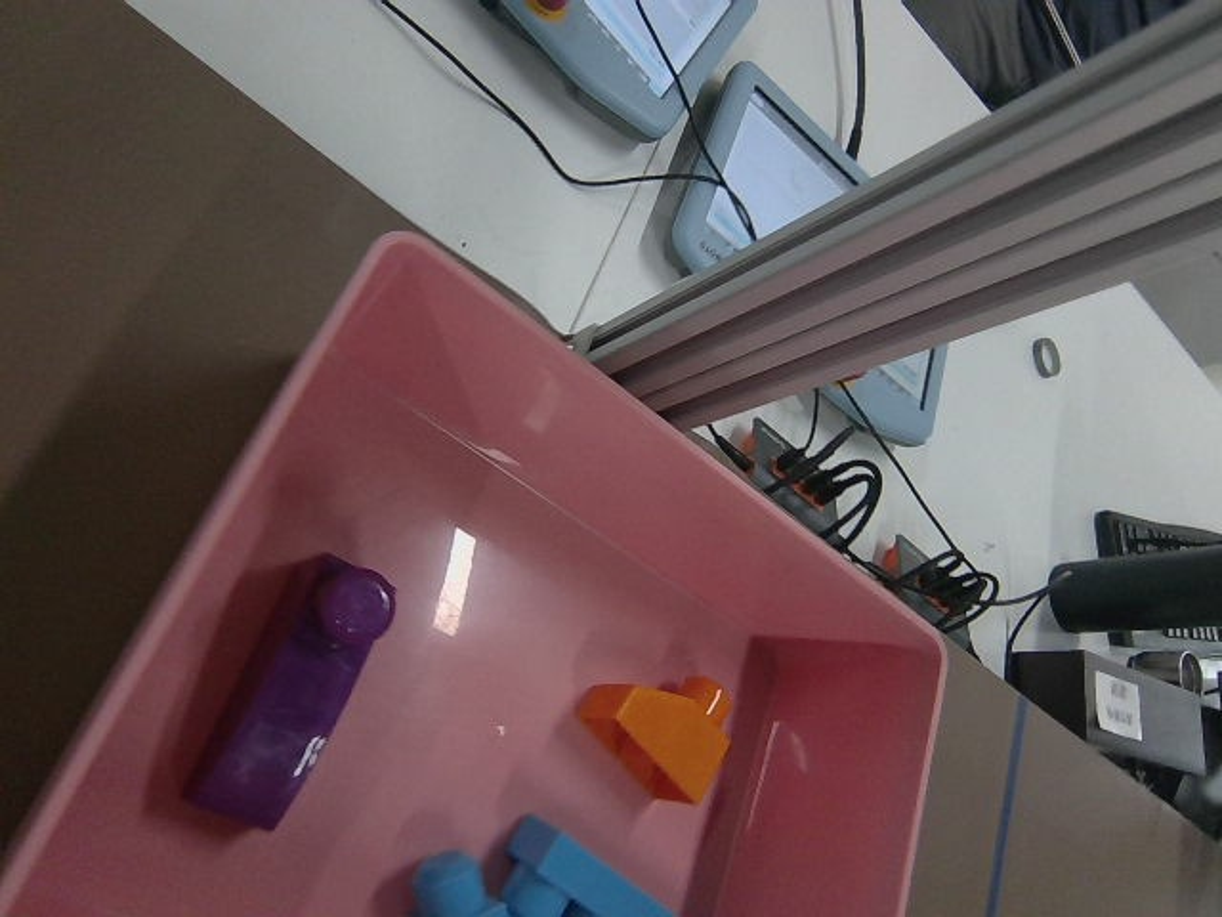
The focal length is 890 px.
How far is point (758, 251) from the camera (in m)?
0.350
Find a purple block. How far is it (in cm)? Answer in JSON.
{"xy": [337, 606], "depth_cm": 30.3}
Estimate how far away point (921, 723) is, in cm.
41.7
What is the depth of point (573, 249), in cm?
61.7
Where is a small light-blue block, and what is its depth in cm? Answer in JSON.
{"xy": [545, 849], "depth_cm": 36.3}
